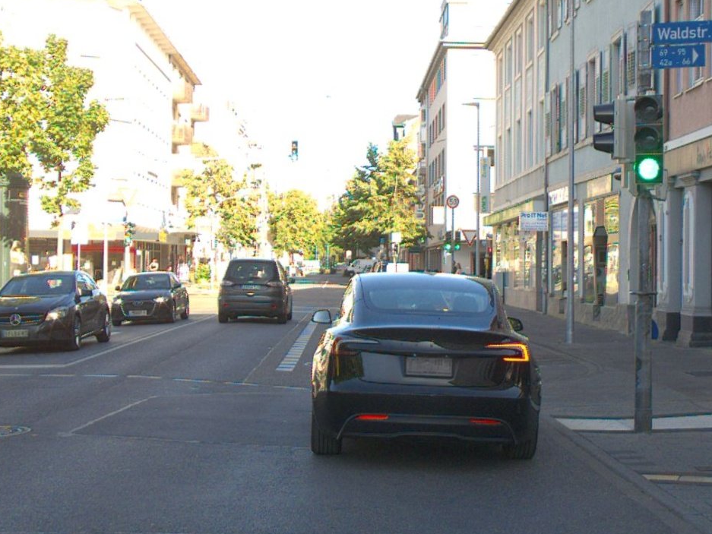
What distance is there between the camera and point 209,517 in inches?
296

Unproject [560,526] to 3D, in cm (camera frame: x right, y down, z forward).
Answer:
(121, 146, 723)

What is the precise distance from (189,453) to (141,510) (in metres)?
2.44

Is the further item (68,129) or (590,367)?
(68,129)

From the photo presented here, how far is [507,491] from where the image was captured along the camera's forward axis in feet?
28.0

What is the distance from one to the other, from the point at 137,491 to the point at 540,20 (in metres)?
36.8

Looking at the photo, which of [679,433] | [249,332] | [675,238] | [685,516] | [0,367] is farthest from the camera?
[249,332]

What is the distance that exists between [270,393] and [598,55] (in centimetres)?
2025

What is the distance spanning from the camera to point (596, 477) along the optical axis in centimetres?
919

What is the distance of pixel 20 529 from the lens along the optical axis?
7273 millimetres

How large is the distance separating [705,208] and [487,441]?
15839mm

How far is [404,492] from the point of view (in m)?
8.49

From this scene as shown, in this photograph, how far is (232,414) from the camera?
12.7 metres

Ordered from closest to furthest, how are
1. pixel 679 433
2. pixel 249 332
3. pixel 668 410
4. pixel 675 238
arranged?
pixel 679 433 < pixel 668 410 < pixel 675 238 < pixel 249 332

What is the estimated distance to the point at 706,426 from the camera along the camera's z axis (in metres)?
12.1

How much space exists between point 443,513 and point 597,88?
86.0 ft

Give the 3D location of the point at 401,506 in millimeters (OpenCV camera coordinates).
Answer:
(293, 1471, 7929)

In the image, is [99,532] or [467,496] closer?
[99,532]

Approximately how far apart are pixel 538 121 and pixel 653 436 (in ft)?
107

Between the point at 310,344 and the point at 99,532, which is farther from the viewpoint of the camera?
the point at 310,344

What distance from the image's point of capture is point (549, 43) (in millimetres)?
40662

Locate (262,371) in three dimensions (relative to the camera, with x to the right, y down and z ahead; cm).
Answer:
(-139, 149, 1838)

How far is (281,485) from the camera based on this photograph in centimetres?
888
